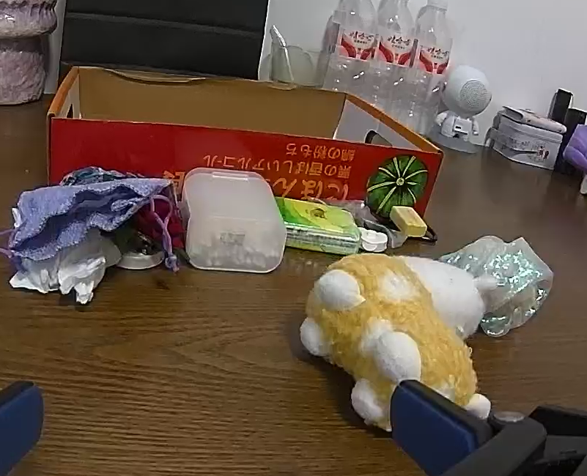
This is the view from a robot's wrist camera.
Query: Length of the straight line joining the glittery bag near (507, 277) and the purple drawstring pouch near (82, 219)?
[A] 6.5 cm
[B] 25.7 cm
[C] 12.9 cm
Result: [B] 25.7 cm
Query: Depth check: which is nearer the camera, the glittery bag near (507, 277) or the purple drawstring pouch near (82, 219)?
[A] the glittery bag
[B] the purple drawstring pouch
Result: [B] the purple drawstring pouch
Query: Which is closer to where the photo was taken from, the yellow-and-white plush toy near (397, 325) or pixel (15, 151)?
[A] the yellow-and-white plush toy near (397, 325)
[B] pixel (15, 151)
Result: [A] the yellow-and-white plush toy near (397, 325)
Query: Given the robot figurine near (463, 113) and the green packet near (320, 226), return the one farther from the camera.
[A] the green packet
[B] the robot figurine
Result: [B] the robot figurine
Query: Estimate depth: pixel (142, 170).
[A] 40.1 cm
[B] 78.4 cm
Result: [A] 40.1 cm
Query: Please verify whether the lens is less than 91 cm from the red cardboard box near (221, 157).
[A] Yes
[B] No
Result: [A] Yes
